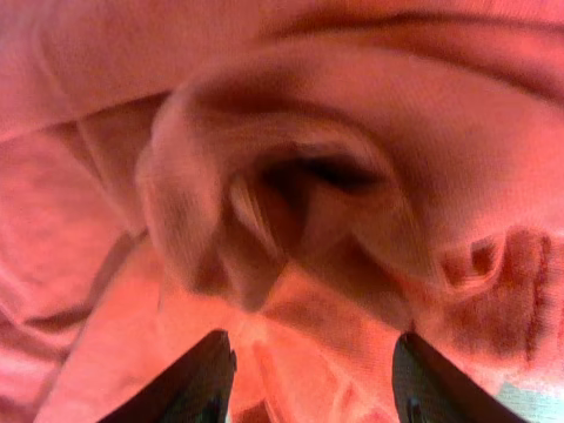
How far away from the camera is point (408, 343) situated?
8.3 cm

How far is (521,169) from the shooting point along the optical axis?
3.91 inches

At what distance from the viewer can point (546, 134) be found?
3.82 inches

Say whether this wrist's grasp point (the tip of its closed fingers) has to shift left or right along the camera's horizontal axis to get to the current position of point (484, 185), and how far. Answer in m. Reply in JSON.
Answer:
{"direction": "right", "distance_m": 0.049}

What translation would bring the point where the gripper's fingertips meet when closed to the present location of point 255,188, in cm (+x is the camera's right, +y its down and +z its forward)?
(-1.5, -4.2, 2.6)

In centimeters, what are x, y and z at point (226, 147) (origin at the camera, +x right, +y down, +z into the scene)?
(-1.7, -1.9, 11.7)

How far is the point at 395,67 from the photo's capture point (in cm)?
10.2

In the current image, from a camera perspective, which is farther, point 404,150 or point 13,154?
point 13,154

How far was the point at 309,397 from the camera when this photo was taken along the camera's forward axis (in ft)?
0.461

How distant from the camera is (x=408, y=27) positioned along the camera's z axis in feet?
0.333

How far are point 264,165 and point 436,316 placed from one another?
72 millimetres

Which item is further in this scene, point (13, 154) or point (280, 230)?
point (13, 154)

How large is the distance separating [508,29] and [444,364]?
85 millimetres

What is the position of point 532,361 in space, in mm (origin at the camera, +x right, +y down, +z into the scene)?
(80, 48, 114)

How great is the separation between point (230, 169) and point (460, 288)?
0.080 metres

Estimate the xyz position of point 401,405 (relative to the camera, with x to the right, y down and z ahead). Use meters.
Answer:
(0.028, 0.045, 0.086)

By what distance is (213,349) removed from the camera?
8.2 cm

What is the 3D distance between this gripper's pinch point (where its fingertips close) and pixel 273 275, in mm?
35

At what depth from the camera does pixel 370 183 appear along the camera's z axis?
0.114 meters

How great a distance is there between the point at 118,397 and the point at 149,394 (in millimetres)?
142

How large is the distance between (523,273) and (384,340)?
0.159 ft

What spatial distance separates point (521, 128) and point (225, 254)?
9.6 centimetres

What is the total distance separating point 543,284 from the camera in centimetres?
11.2

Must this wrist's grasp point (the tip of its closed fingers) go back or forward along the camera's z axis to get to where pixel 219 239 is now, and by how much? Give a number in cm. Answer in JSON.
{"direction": "forward", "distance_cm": 3.3}

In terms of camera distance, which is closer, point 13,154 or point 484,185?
point 484,185
